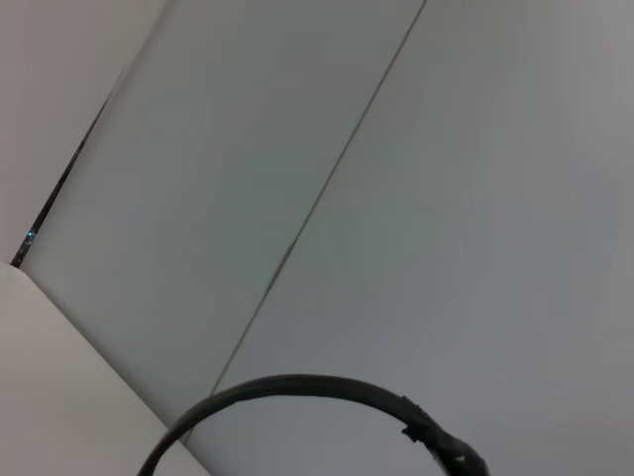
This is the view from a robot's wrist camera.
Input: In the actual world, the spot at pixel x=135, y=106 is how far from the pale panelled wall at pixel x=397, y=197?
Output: The direct distance between the spot at pixel x=135, y=106 and the pale panelled wall at pixel x=397, y=197 works out to 16.2 inches.
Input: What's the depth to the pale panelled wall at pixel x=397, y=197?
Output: From the lens, the pale panelled wall at pixel x=397, y=197 is about 19.4 inches away.
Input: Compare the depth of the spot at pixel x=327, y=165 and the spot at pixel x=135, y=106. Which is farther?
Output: Between the spot at pixel x=327, y=165 and the spot at pixel x=135, y=106, the greater distance from the camera belongs to the spot at pixel x=135, y=106.
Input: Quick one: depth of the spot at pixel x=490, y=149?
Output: The depth of the spot at pixel x=490, y=149 is 18.1 inches.
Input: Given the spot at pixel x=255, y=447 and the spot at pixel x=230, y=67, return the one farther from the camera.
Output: Of the spot at pixel x=255, y=447 and the spot at pixel x=230, y=67, the one sitting further away is the spot at pixel x=230, y=67.
